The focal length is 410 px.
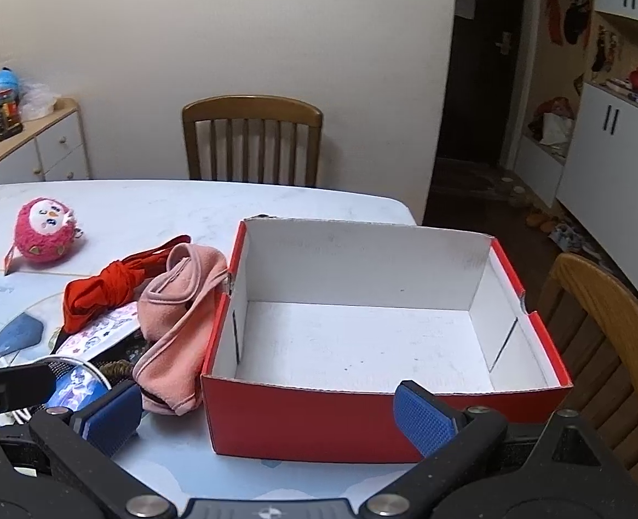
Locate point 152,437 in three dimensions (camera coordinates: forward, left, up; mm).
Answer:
(309, 142, -154)

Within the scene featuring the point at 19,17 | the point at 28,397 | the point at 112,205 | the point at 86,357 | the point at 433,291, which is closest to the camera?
the point at 28,397

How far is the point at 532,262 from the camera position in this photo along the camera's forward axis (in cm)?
204.3

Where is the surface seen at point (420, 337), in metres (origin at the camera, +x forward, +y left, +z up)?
(0.441, -0.114, -0.085)

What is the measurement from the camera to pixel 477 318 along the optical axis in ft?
1.447

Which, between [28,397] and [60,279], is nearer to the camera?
[28,397]

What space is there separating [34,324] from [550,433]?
51.5 cm

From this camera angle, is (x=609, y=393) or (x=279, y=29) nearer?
(x=609, y=393)

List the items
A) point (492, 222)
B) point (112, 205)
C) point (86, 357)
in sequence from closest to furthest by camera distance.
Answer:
point (86, 357) < point (112, 205) < point (492, 222)

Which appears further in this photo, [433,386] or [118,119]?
[118,119]

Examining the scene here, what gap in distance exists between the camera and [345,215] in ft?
2.172

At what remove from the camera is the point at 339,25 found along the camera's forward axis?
3.767ft

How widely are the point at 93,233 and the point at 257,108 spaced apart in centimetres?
78.9

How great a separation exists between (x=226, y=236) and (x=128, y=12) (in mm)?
1047

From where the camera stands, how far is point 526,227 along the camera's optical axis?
2.356m

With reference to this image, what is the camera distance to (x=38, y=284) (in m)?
0.462

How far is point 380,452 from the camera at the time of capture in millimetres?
293

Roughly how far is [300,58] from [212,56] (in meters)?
0.287

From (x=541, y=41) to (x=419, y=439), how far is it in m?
3.305

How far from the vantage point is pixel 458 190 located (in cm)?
263.9

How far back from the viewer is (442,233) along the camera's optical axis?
42.2 centimetres

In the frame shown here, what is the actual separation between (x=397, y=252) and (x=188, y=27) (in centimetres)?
112.7

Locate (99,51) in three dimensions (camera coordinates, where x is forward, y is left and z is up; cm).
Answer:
(113.3, 72.7, 74.1)
